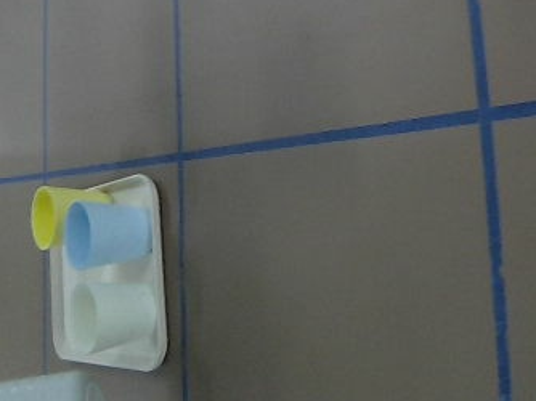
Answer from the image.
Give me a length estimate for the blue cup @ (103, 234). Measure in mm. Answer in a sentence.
The overall length of the blue cup @ (103, 234) works out to 99 mm.
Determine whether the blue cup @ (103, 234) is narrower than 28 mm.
No.
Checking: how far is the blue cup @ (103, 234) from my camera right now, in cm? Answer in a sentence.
Seen from the camera, the blue cup @ (103, 234) lies at a depth of 79.7 cm.
